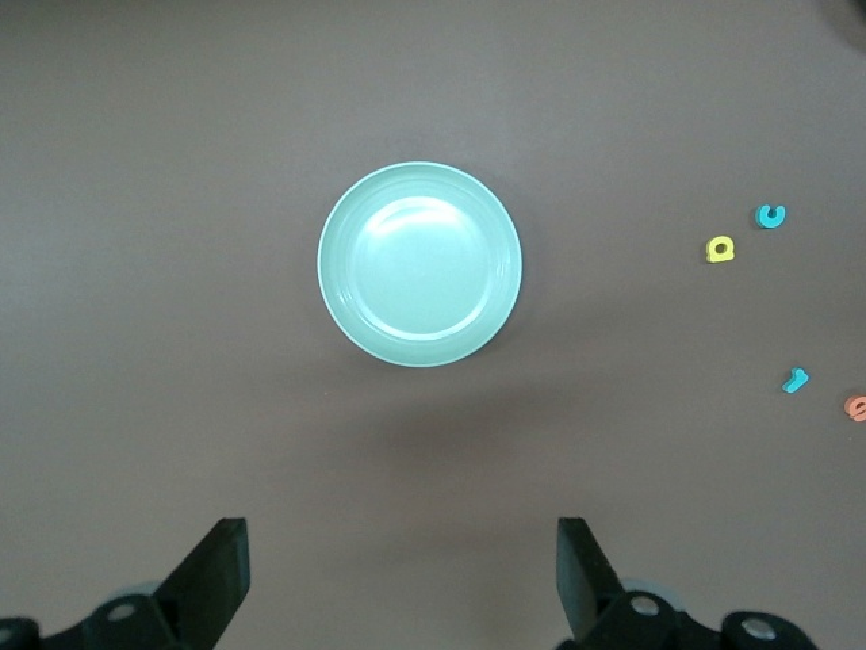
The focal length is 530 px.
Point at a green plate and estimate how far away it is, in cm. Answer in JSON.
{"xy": [420, 244], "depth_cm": 52.3}
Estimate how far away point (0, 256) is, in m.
0.539
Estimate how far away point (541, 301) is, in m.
0.535
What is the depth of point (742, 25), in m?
0.484
